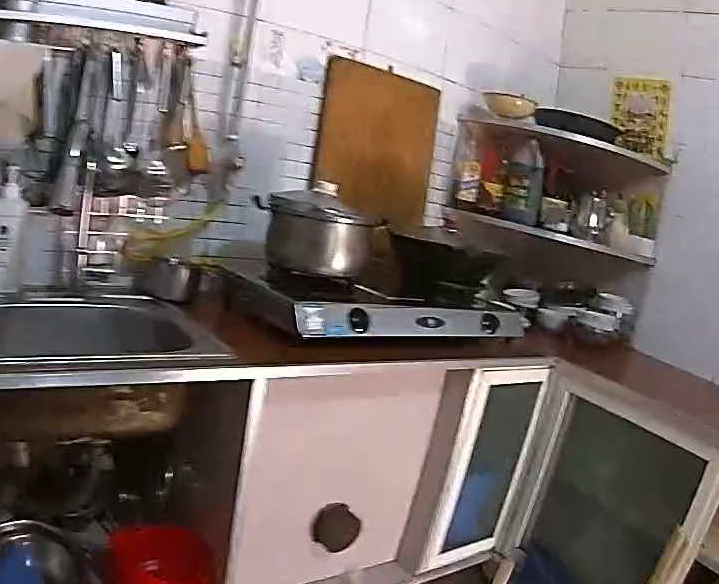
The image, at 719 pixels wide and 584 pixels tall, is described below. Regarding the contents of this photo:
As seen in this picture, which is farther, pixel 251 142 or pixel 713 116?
pixel 713 116

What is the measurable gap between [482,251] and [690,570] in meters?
0.994

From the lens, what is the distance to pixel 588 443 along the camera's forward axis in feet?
5.063

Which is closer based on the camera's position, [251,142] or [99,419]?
[99,419]

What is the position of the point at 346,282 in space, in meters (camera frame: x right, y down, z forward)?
(-0.028, -0.021, 1.372)

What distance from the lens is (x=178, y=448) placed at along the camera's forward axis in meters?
1.312

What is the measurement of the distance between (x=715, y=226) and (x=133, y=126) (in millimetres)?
1753

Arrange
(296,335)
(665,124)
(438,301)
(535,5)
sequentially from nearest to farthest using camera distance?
1. (296,335)
2. (438,301)
3. (665,124)
4. (535,5)

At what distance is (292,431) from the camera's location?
1.209 metres

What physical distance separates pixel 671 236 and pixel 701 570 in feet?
3.561

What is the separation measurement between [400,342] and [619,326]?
2.979 ft

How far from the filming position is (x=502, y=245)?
219.2 centimetres

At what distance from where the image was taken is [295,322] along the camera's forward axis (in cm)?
118.4

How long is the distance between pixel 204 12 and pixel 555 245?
1511 millimetres

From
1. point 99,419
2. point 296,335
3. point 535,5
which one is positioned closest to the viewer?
point 99,419

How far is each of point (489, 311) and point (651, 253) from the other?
2.625 feet

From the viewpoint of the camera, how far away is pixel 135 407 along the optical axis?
40.14 inches

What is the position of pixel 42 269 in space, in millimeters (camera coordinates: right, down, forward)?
(-726, -69, 1298)

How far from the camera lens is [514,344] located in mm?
1621

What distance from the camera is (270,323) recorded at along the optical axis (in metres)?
1.291

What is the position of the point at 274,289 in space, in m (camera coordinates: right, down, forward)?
(-0.178, -0.006, 1.293)

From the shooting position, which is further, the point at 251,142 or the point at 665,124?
the point at 665,124

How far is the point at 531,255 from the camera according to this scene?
90.91 inches
